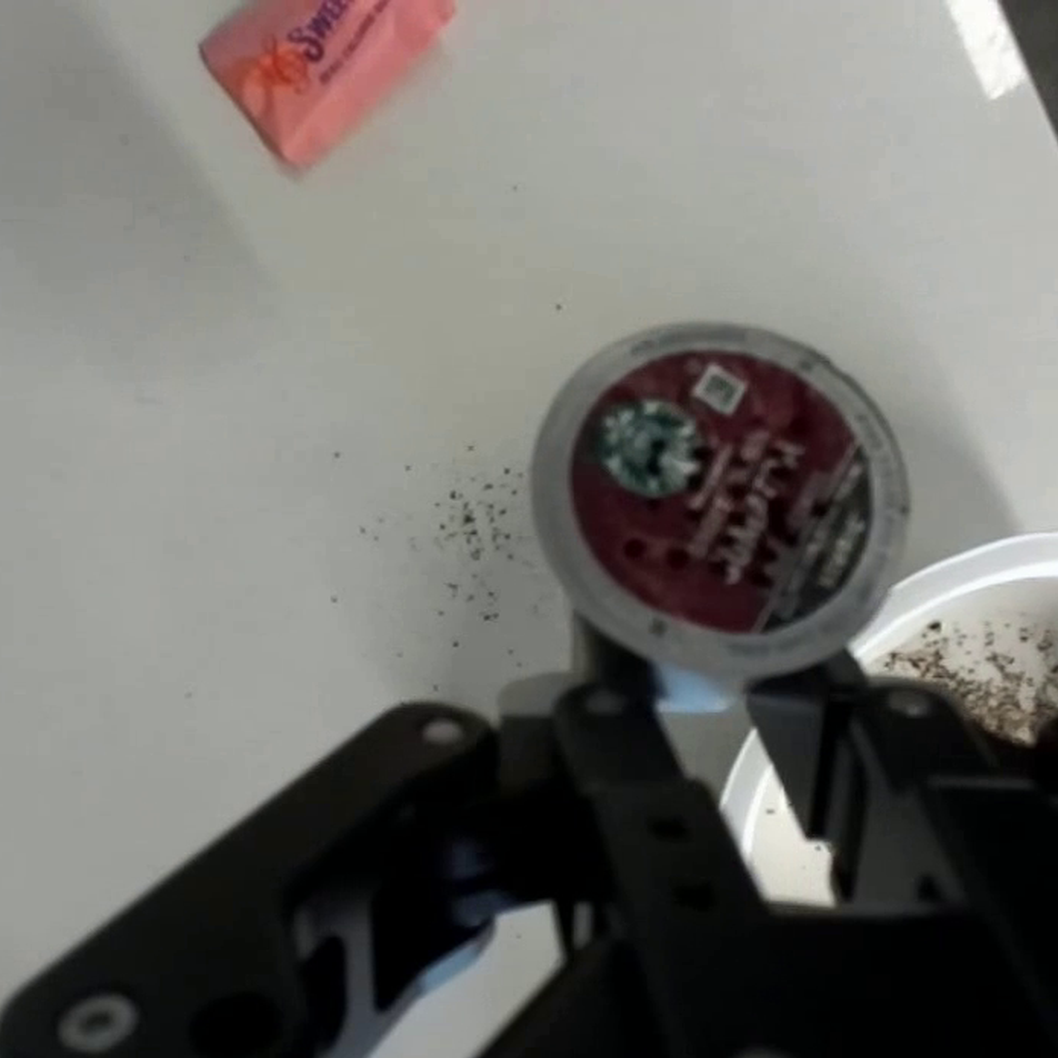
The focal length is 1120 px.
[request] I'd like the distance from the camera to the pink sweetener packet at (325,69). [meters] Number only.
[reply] 0.240
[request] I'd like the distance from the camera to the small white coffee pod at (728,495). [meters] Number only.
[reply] 0.144
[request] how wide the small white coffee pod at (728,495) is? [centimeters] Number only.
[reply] 4.8
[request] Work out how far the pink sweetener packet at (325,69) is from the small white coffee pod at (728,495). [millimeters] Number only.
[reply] 152
